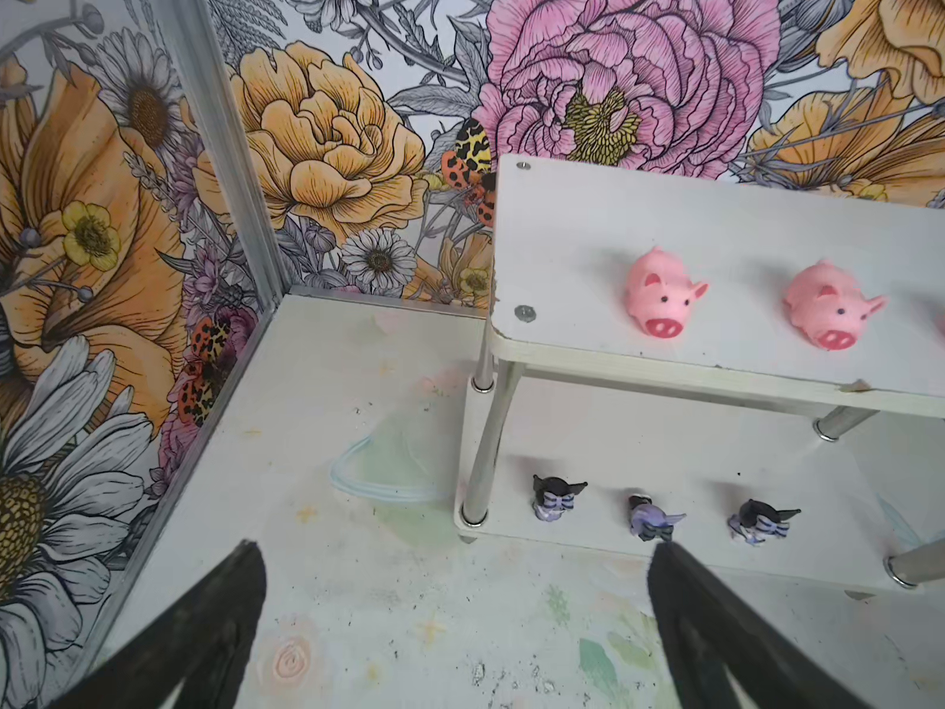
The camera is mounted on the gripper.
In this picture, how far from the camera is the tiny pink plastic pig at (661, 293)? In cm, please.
20.1

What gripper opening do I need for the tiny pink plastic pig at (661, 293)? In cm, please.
3.6

